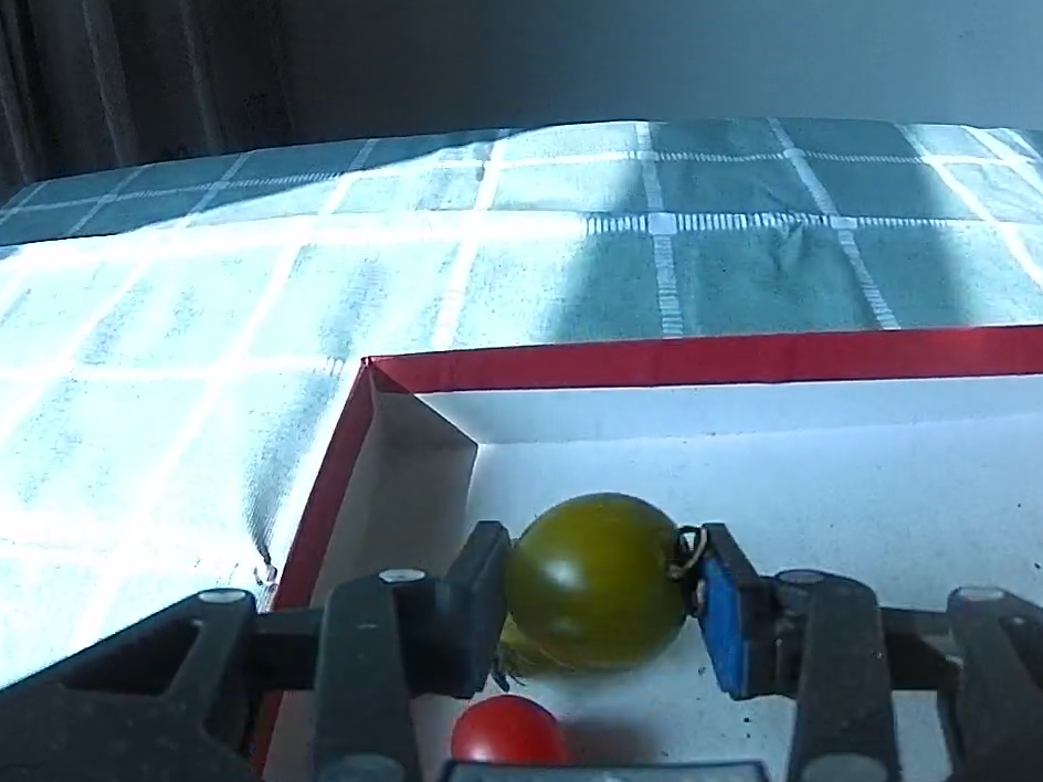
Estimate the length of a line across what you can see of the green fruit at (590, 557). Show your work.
Physical size ≈ 3.1 cm
Edge pixels: (584, 496), (603, 669)
Size in pixels = √((603 - 584)² + (669 - 496)²) = 174 px
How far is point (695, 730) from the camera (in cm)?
17.8
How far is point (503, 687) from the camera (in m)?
0.187
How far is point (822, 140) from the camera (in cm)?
50.5
